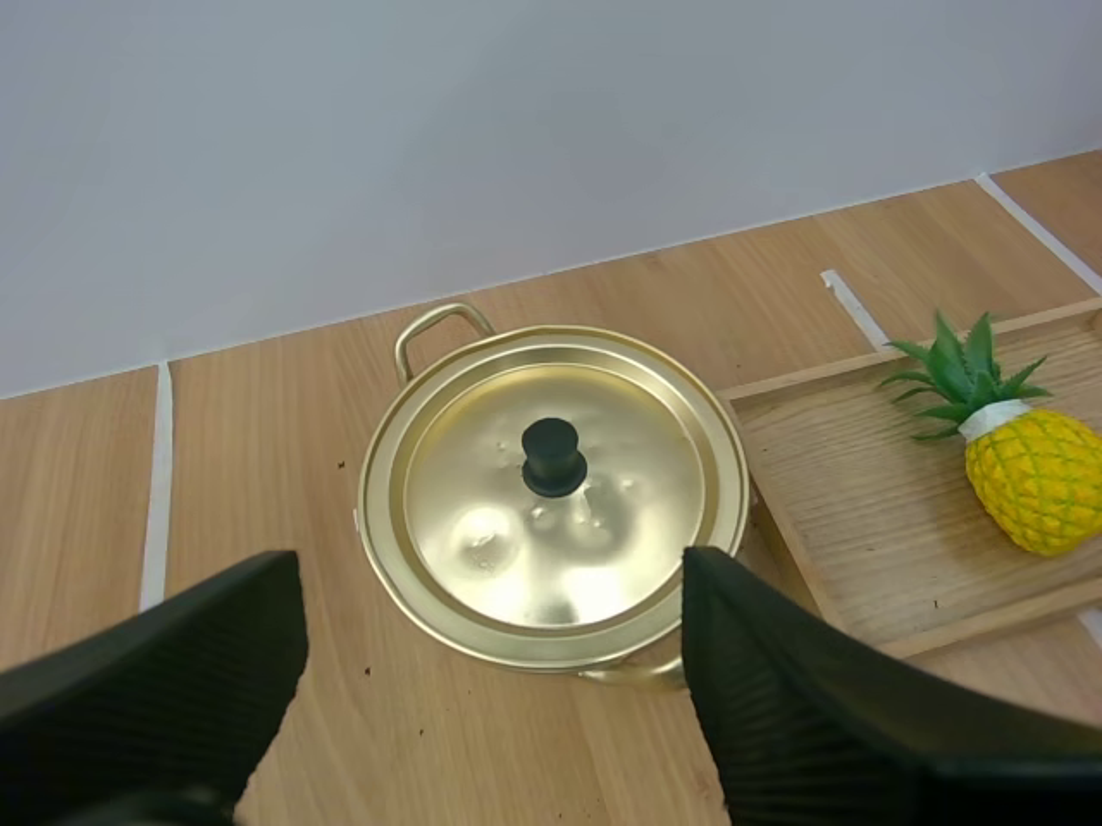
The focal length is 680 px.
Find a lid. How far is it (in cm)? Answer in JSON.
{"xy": [603, 467], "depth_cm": 29.5}
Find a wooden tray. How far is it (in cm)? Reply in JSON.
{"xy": [861, 518], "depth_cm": 34.9}
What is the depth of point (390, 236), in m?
0.420
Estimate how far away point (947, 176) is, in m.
0.513
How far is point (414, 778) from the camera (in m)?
0.295
